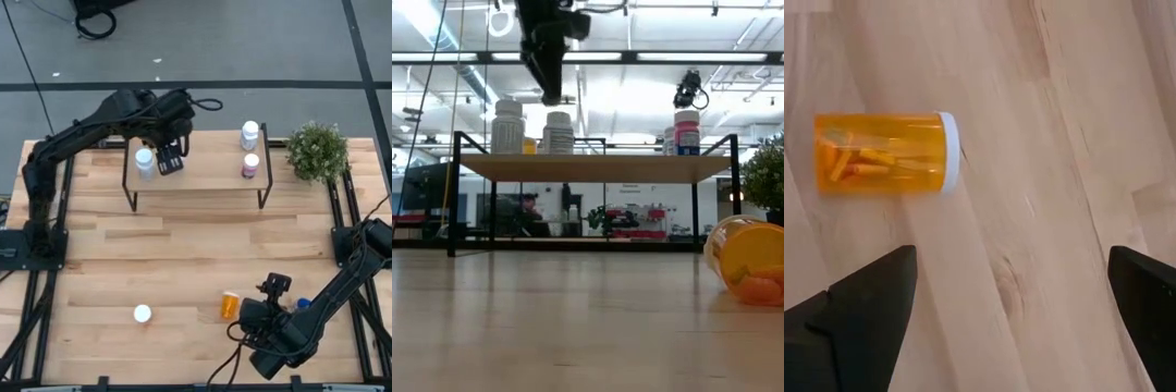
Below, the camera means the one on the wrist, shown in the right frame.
Operator: The orange bottle at 887,155, length end to end in millimetres? Leave out the unit.
Robot: 70
Operator: How wide must the gripper open to fit around the orange bottle at 887,155 in millimetres? Leave out the unit.
Robot: 40
